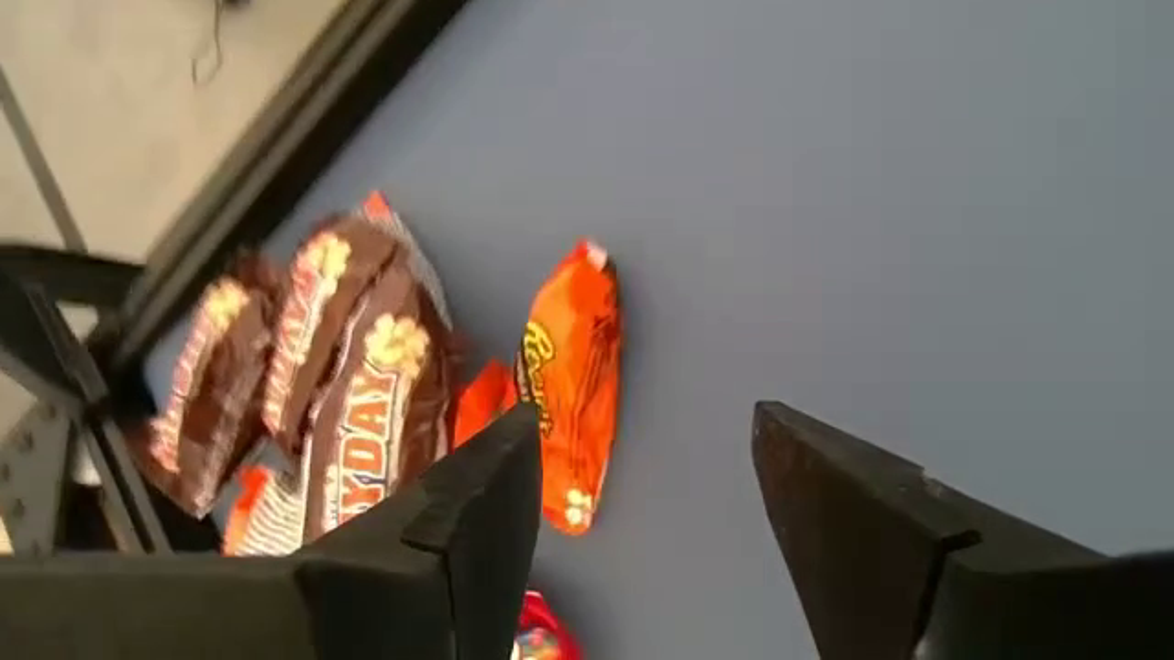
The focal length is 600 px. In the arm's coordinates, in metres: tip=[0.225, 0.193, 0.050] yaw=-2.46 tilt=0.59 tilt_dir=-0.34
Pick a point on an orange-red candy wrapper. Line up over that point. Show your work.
Orange-red candy wrapper: pixel (569, 356)
Where the gripper would land: (700, 434)
Gap right in the picture ~ -0.029 m
Gap up in the picture ~ 0.020 m
Picture right, in the arm's axes = (cos(yaw), sin(yaw)) = (cos(-2.46), sin(-2.46)) = (-0.777, -0.630)
Picture up, in the arm's axes = (-sin(yaw), cos(yaw)) = (0.630, -0.777)
Move = gap right * picture right + gap up * picture up = -0.029 * (-0.777, -0.630) + 0.020 * (0.630, -0.777) = (0.035, 0.003) m
Target = tip + move = (0.225, 0.193) + (0.035, 0.003) = (0.260, 0.196) m
Distance to move = sqrt(0.035**2 + 0.003**2) = 0.035 m
Lined up to begin with (within 0.02 m)? 0.035 >= 0.02, so no
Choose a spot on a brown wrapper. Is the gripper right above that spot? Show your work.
Brown wrapper: pixel (343, 255)
Where the gripper would land: (700, 434)
Gap right in the picture ~ -0.101 m
Gap up in the picture ~ 0.053 m
Picture right, in the arm's axes = (cos(yaw), sin(yaw)) = (cos(-2.46), sin(-2.46)) = (-0.777, -0.630)
Picture up, in the arm's axes = (-sin(yaw), cos(yaw)) = (0.630, -0.777)
Move = gap right * picture right + gap up * picture up = -0.101 * (-0.777, -0.630) + 0.053 * (0.630, -0.777) = (0.112, 0.022) m
Target = tip + move = (0.225, 0.193) + (0.112, 0.022) = (0.337, 0.215) m
Distance to move = sqrt(0.112**2 + 0.022**2) = 0.114 m
Lined up (within 0.02 m)? 0.114 >= 0.02, so no
